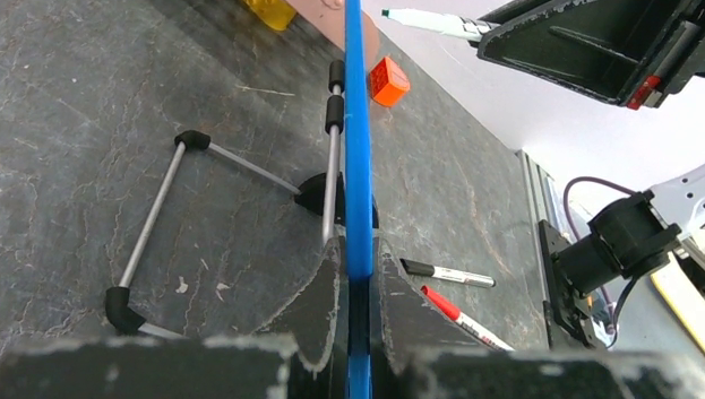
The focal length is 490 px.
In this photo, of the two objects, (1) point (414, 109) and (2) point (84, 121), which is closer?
(2) point (84, 121)

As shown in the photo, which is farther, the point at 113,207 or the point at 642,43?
the point at 113,207

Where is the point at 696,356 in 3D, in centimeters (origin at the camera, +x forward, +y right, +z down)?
(83.8, 60.3, 27.6)

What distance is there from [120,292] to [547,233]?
580 mm

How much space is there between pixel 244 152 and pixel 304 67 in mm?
185

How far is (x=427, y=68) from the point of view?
2.717ft

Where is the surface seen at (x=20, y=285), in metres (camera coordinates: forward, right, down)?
(0.229, -0.152, 0.039)

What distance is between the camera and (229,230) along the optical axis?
0.328 meters

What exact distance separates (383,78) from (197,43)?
9.54 inches

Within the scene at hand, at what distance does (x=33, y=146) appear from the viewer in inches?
10.73

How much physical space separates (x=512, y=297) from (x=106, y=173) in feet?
1.352

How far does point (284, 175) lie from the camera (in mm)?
399

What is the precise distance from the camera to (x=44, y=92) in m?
0.298

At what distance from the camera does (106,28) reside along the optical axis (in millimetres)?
365

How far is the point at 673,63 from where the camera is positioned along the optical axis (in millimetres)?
236

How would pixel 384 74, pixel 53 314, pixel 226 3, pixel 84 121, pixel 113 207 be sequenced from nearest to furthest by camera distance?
pixel 53 314, pixel 113 207, pixel 84 121, pixel 226 3, pixel 384 74

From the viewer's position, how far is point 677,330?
0.849m

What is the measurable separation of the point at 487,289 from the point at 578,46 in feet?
1.020

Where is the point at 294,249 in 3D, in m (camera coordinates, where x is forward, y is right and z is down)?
(0.357, -0.041, 0.036)

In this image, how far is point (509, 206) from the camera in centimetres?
67.8

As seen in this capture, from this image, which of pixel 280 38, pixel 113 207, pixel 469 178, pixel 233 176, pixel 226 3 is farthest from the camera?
pixel 469 178

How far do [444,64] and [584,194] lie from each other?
1.226ft
